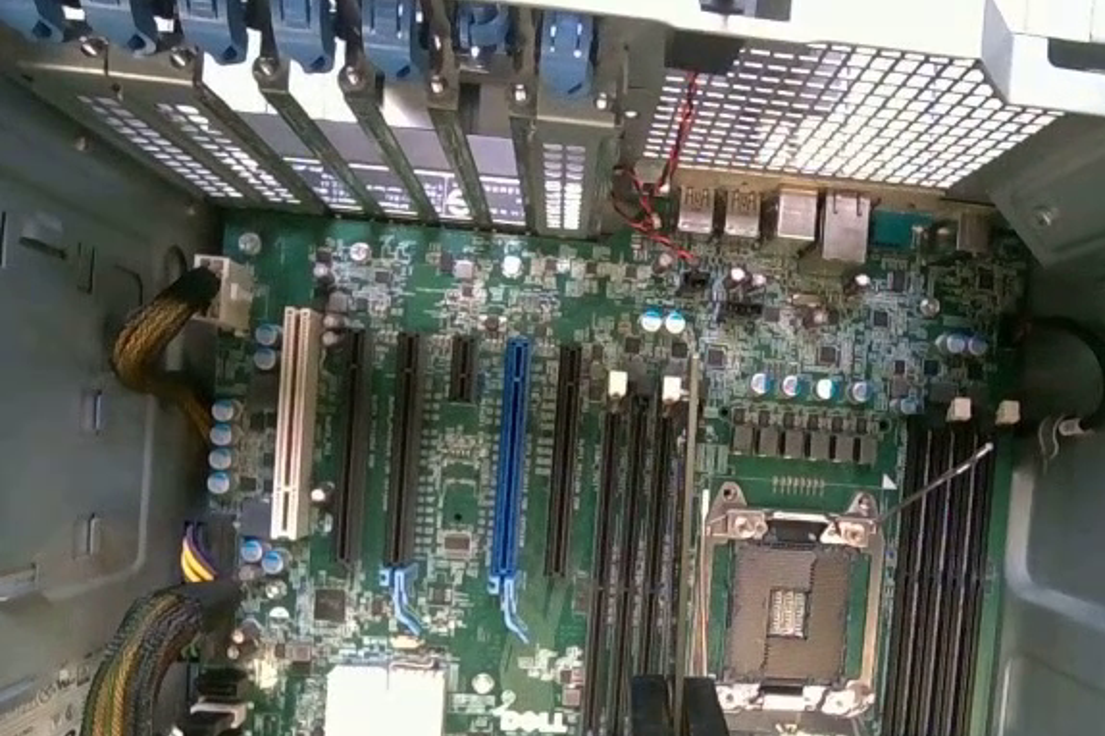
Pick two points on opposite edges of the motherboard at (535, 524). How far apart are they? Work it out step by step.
Actual size ≈ 31.0 cm
Opposite edges: (232, 526), (1004, 521)
Size in the image = √((1004 − 232)² + (526 − 521)²) = 772 px
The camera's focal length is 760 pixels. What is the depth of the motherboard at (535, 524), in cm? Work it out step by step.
Depth = focal length × actual size / size in the image = 760 × 31.0 / 772 = 30.5 cm
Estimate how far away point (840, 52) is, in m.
0.185
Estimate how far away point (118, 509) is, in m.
0.248
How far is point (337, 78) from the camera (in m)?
0.183
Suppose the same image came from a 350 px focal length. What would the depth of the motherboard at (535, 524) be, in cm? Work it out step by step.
Depth = focal length × actual size / size in the image = 350 × 31.0 / 772 = 14.1 cm
